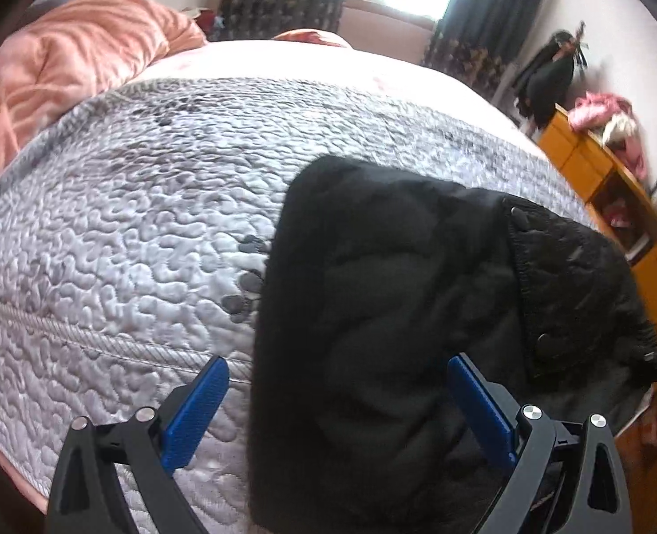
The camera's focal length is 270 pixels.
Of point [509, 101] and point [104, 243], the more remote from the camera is point [509, 101].
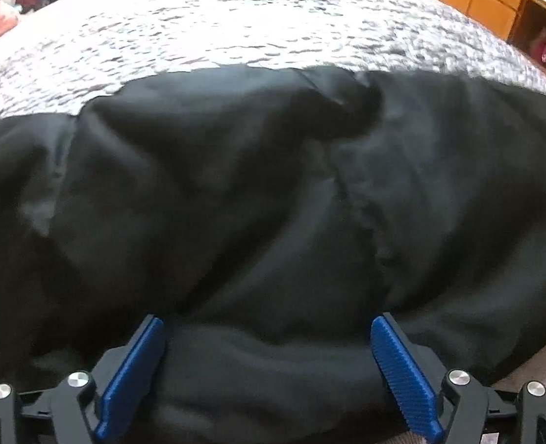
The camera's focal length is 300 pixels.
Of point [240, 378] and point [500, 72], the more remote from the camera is point [500, 72].
